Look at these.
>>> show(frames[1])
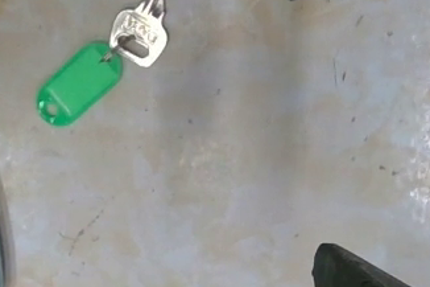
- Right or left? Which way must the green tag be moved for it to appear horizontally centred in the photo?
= right
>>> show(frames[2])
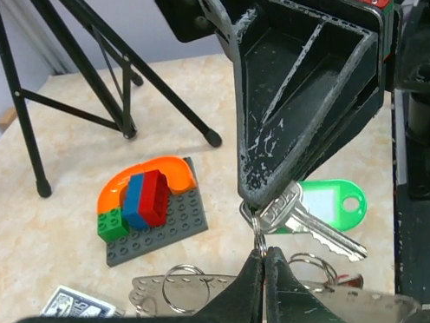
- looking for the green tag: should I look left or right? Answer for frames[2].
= right
